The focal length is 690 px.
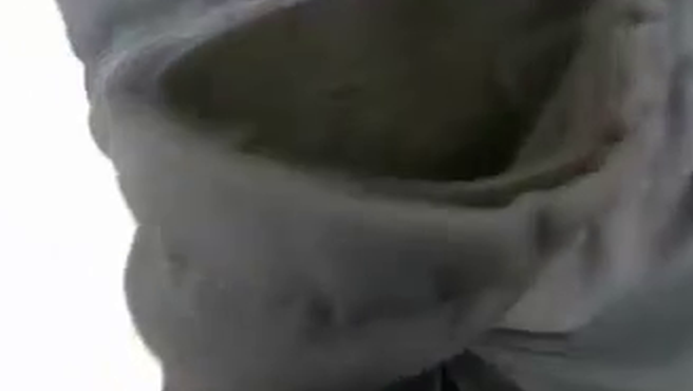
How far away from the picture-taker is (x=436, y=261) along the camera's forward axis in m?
0.10

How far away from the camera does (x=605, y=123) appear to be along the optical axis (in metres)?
0.12

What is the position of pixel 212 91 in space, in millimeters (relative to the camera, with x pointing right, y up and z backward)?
(-20, 15, -104)

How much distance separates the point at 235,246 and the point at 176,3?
0.127 ft

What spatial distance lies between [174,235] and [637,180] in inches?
3.36

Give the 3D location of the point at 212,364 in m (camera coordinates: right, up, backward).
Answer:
(-0.020, -0.025, -0.099)

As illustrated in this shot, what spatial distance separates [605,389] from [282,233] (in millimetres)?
76

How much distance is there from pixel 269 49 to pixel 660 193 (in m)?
0.08

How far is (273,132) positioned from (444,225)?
0.03 m

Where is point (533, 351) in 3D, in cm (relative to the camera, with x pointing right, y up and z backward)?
(3.5, -2.9, -12.4)

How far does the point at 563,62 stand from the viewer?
0.12m

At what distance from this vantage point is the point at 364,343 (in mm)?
96

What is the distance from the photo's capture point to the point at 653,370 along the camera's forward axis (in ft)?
0.43

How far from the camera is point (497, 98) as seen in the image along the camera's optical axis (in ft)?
0.39

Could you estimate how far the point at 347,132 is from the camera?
4.38 inches

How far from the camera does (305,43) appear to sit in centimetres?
10.8

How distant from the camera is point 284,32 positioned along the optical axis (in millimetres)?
107

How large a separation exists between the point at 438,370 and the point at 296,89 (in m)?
0.05
